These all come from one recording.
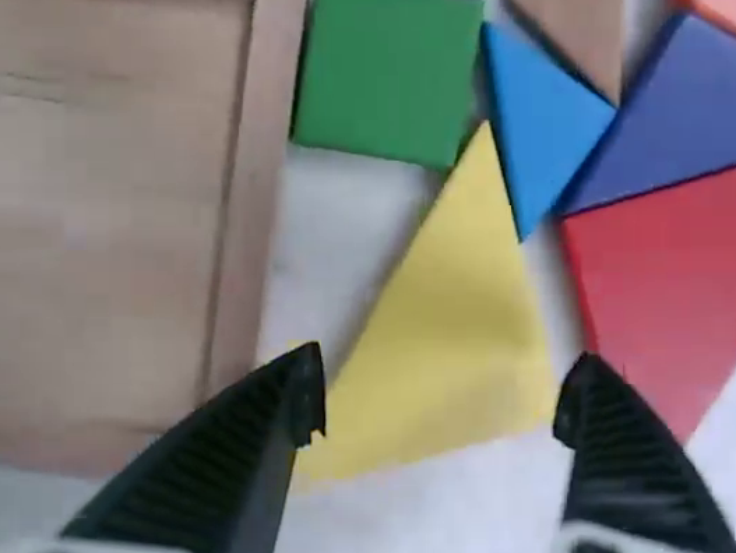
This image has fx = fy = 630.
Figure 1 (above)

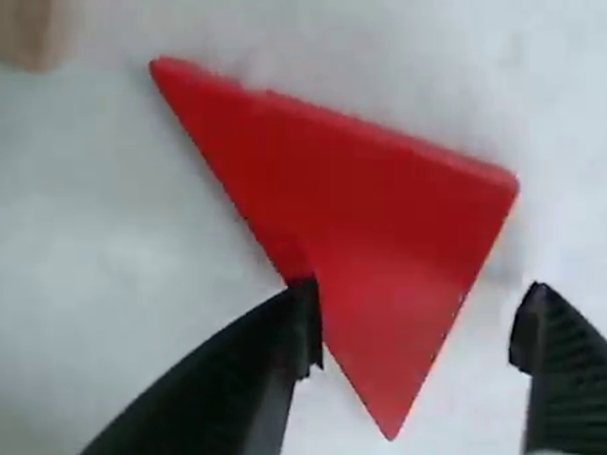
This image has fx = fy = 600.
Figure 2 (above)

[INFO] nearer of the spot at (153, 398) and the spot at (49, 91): The spot at (153, 398).
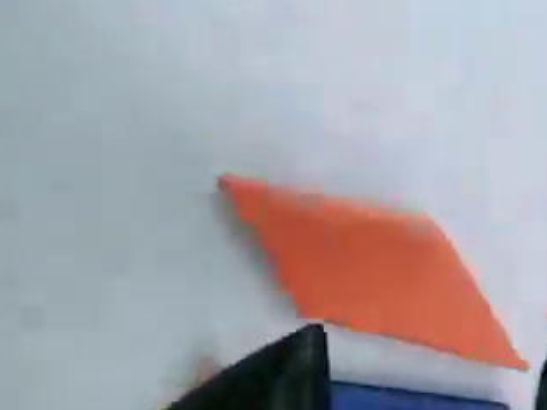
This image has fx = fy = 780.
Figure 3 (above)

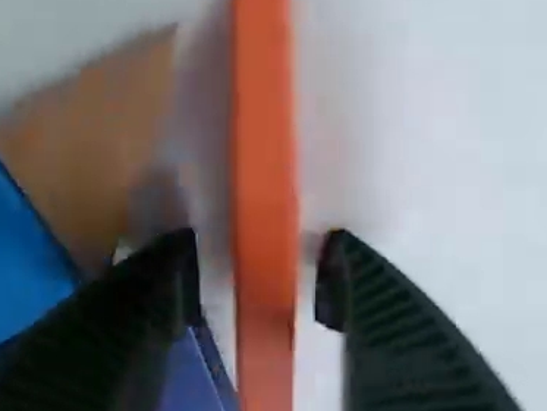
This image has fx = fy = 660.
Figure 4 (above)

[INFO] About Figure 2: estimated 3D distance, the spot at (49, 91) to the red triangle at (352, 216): 7 cm.
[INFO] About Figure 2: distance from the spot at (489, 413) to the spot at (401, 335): 4 cm.
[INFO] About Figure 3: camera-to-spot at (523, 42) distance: 18 cm.
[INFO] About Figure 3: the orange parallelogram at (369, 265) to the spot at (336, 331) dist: 2 cm.
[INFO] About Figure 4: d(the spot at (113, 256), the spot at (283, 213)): 4 cm.
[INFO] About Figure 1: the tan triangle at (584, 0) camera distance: 14 cm.
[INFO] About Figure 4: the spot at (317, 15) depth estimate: 11 cm.
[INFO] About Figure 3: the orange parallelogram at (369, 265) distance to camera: 18 cm.
